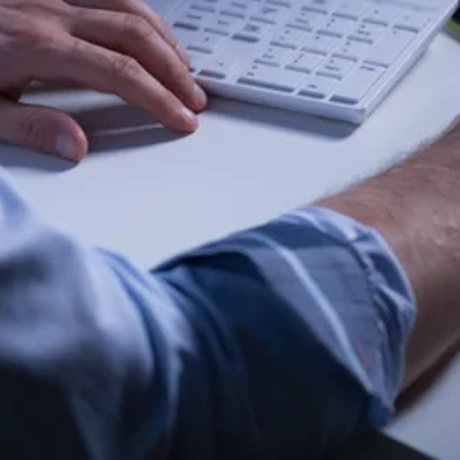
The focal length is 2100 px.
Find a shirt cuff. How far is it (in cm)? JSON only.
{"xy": [335, 292], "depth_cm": 107.5}
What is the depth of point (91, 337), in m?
1.020
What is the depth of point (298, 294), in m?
1.068
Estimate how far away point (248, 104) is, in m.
1.294
